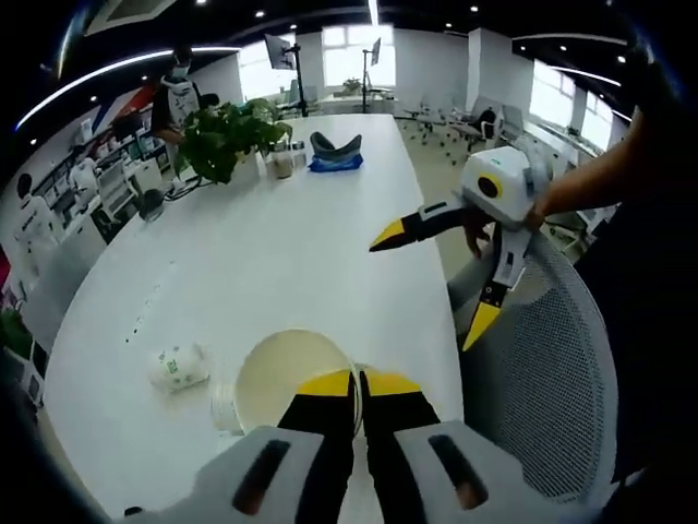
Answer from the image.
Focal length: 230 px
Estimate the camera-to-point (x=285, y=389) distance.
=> 11.3 cm.
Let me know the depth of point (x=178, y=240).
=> Depth: 49.8 cm.
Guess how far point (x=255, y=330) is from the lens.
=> The depth is 32.0 cm.
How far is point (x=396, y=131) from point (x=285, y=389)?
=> About 127.7 cm, straight-line.
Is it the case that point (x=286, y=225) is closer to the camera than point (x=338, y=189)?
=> yes
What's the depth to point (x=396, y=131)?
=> 109.5 cm or so.
